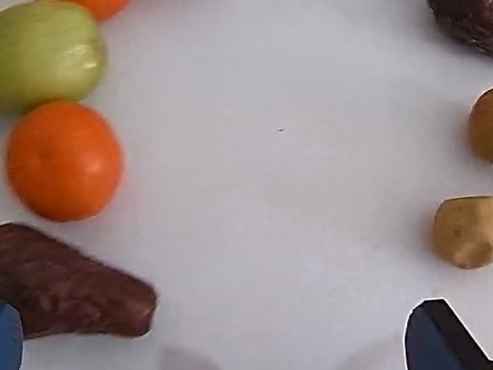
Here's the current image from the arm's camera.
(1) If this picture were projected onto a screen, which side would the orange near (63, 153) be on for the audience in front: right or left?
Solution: Left
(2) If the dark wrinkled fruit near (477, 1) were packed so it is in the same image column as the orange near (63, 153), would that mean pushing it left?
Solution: Yes
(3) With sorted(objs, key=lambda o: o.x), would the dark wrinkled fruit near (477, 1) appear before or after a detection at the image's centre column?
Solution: After
